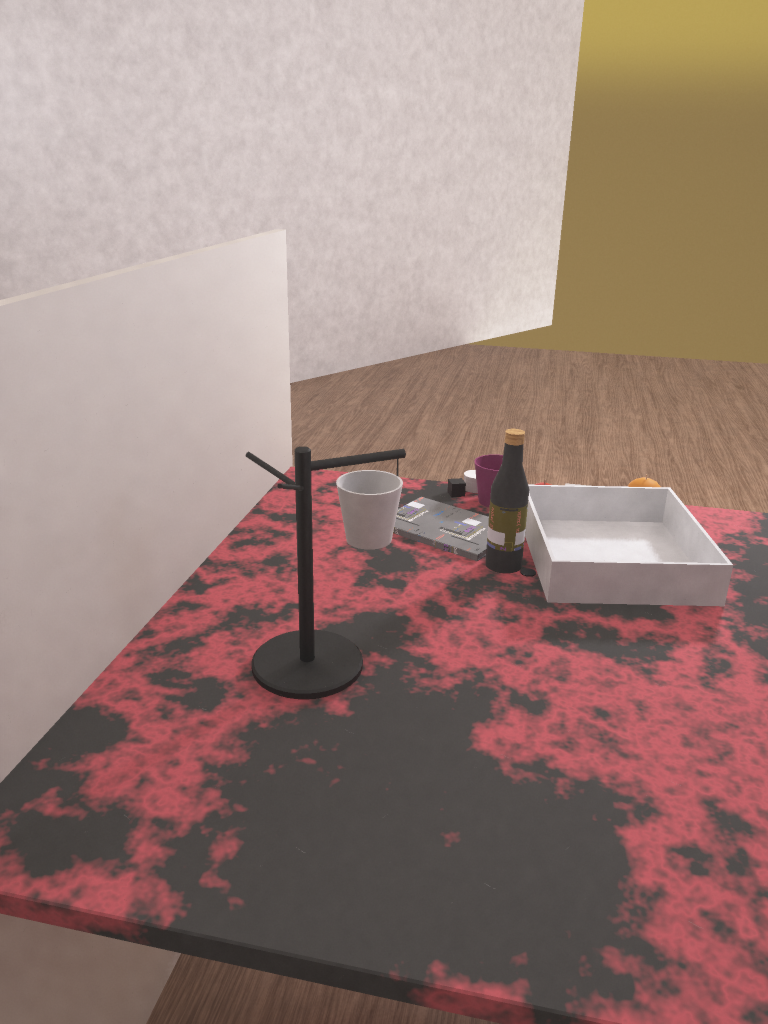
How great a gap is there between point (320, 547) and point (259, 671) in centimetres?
38.8

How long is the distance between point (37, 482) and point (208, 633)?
358 mm

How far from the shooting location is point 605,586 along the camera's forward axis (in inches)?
48.64

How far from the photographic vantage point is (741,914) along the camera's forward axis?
0.742 metres

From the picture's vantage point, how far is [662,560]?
137.7 centimetres

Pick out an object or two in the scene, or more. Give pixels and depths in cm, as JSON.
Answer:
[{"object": "book", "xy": [444, 527], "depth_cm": 145.8}, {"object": "cup", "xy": [369, 510], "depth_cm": 98.0}]

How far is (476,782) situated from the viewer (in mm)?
891

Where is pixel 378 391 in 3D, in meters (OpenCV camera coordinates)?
(-0.032, -0.696, 4.741)

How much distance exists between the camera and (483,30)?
5131mm

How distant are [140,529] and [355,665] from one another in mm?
350

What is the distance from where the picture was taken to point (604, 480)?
352.5cm

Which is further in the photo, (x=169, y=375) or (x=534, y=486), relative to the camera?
(x=534, y=486)

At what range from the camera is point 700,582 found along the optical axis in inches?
48.46

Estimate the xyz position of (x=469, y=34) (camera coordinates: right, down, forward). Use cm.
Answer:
(52.6, -294.0, 505.7)

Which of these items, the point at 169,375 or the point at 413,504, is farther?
the point at 413,504

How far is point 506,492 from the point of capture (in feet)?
4.187

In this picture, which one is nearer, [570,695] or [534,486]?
[570,695]

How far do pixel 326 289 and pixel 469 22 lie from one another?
189.8cm
